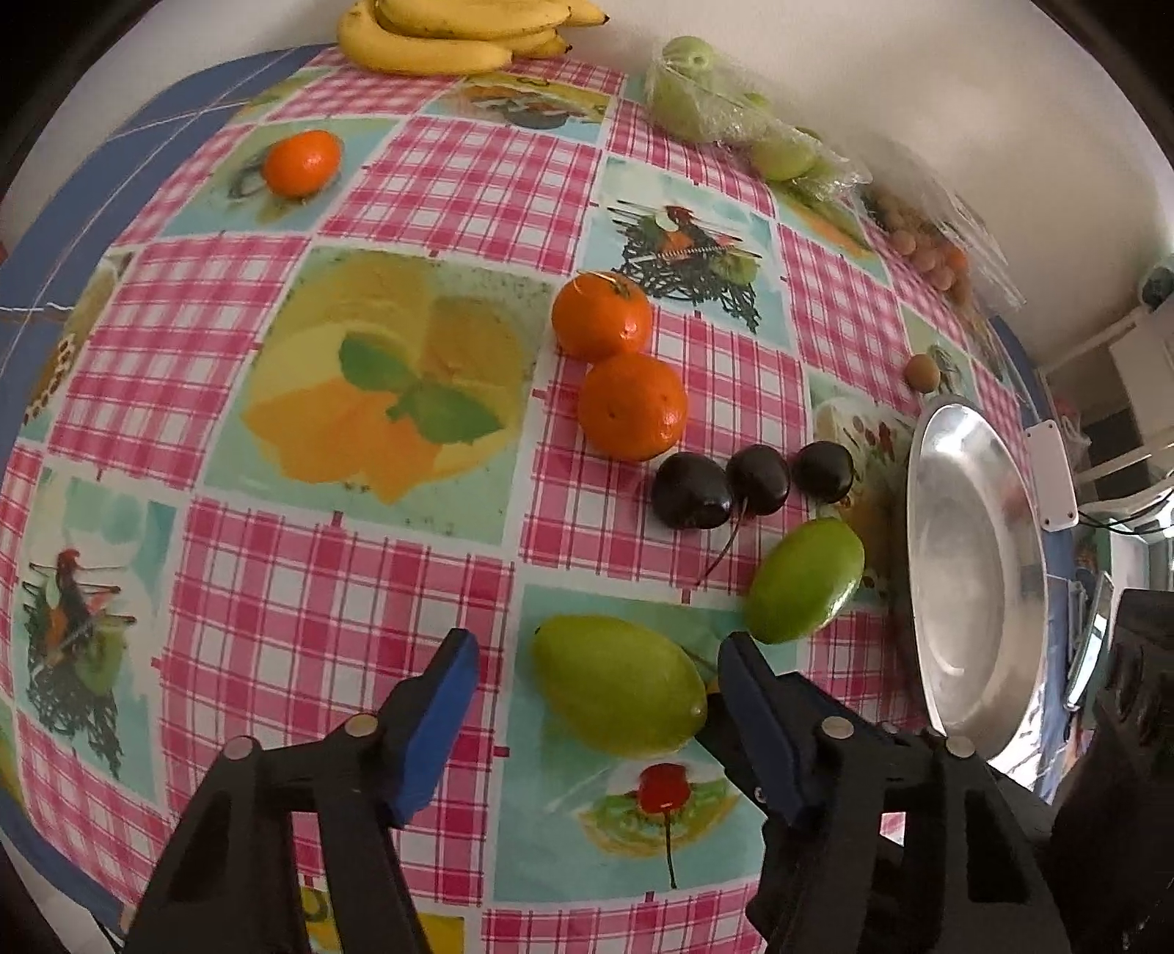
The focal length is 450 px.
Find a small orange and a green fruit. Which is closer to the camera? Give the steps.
Small orange: pixel (633, 402), depth ≈ 13.9 cm
Green fruit: pixel (625, 690), depth ≈ 11.3 cm
Depths: 11.3 < 13.9
Answer: green fruit
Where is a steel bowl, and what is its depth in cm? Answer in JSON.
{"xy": [972, 597], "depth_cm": 22.4}
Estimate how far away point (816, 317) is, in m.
0.229
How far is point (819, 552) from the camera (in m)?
0.147
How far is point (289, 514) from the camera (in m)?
0.125
